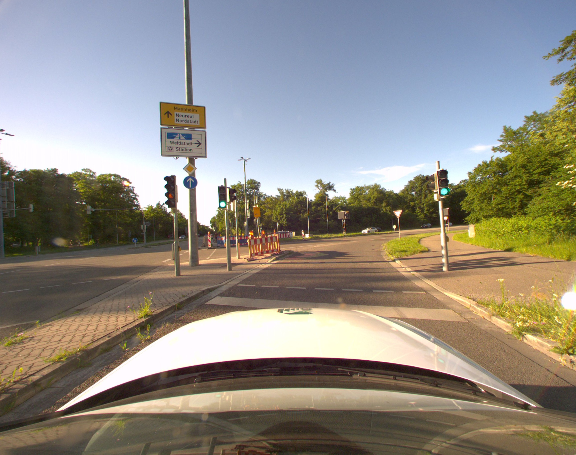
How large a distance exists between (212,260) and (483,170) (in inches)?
1059

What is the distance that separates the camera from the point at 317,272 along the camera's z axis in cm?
748

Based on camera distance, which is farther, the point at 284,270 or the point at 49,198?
the point at 49,198

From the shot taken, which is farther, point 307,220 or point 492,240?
point 307,220

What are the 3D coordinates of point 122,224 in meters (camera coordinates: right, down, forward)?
(-50.53, -0.55, 64.09)

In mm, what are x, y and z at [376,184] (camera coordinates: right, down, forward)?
(29920, -14759, 76652)

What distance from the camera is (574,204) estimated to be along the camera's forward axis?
39.5ft

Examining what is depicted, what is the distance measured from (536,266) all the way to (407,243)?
9.26m

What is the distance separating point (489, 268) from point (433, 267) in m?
1.42

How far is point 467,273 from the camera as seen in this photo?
20.7ft

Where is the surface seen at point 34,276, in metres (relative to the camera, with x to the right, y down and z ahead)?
(-10.44, 2.02, 8.73)

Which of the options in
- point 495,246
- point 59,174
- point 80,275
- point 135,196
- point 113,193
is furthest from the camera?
point 135,196

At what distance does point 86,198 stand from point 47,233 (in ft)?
46.1

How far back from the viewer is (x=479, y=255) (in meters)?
8.80

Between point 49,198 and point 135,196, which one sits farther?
point 135,196

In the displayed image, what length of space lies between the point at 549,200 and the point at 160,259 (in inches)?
872

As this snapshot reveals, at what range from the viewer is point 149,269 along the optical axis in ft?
31.1

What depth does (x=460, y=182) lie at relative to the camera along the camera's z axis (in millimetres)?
24443

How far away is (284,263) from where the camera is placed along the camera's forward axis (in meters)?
9.36

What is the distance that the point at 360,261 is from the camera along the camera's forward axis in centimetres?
954

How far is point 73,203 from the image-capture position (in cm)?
4657

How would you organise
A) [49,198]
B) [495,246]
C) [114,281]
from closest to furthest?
1. [114,281]
2. [495,246]
3. [49,198]

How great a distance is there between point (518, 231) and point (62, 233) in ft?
232
